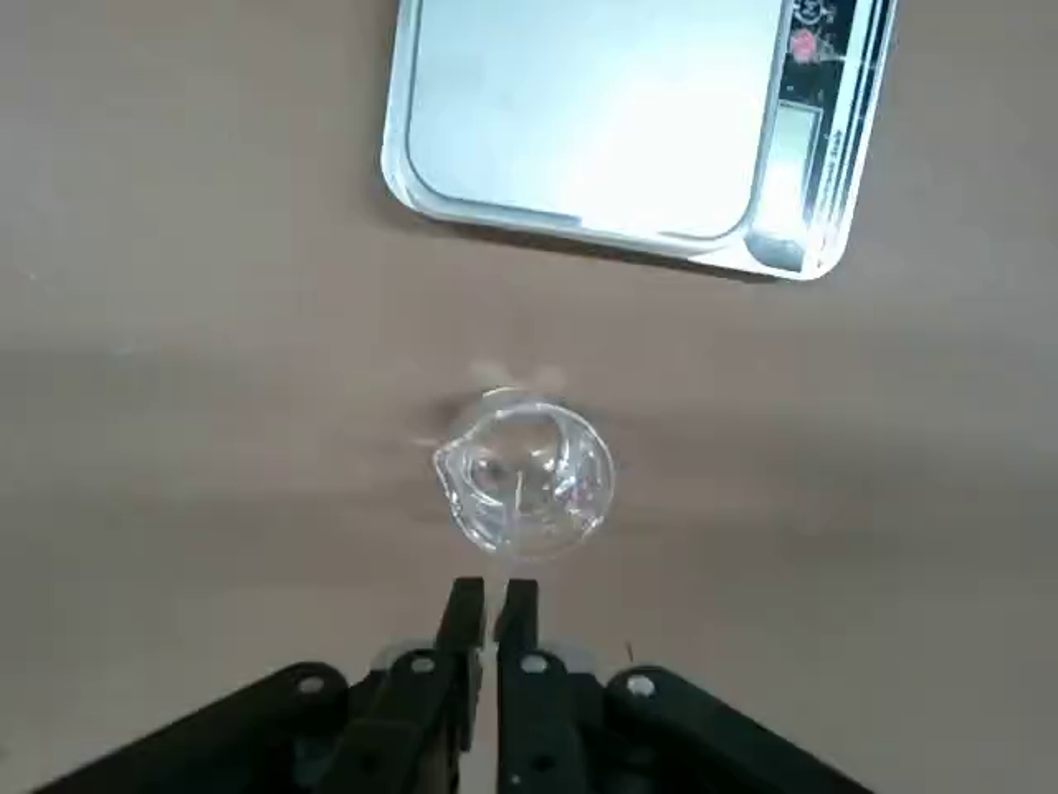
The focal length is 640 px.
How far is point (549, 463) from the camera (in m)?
0.297
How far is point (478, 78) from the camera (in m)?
0.237
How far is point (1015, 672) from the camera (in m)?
0.359
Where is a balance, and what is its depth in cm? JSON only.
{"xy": [619, 126], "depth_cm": 24.7}
